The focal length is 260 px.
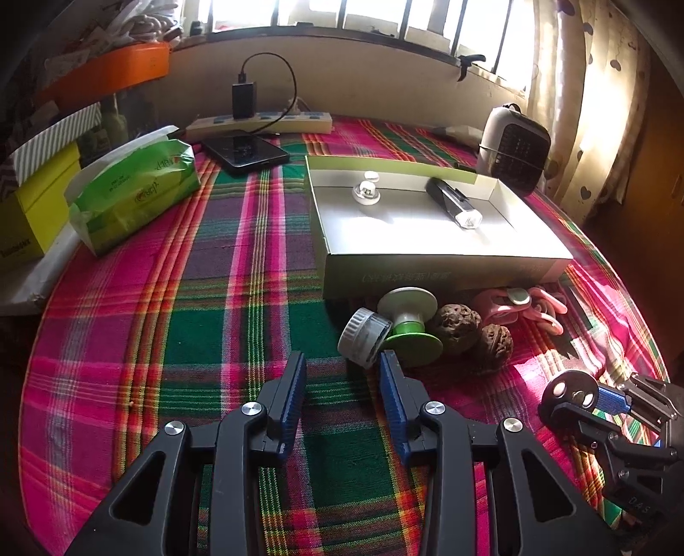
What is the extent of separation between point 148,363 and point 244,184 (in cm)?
20.1

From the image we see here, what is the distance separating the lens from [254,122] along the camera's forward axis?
352mm

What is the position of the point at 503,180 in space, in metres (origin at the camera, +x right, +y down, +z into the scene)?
(0.244, -0.167, 0.318)

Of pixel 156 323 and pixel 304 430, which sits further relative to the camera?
pixel 156 323

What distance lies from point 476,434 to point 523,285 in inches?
7.25

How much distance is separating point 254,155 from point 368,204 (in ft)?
0.532

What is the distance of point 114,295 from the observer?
14.0 centimetres

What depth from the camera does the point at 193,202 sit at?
21.8 centimetres

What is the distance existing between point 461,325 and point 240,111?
457mm

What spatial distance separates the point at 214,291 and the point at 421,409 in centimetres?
13.9

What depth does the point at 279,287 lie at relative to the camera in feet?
0.539

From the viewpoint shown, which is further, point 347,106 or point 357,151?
point 347,106

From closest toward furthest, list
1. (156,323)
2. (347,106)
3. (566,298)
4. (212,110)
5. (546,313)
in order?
(156,323)
(546,313)
(566,298)
(212,110)
(347,106)

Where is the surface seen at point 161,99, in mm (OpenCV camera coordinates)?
(-383, -408, 346)

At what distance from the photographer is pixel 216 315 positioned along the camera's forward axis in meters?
0.146

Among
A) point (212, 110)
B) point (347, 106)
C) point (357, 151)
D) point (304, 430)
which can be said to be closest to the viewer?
point (304, 430)

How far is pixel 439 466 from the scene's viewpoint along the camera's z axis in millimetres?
54

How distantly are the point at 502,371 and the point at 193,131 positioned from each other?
0.516m

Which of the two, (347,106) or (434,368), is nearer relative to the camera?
(434,368)

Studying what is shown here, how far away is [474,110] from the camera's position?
50.9 cm

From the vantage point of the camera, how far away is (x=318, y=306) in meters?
0.159

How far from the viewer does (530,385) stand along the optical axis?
5.31 inches

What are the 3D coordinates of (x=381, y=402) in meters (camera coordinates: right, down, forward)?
(0.020, 0.057, 0.125)
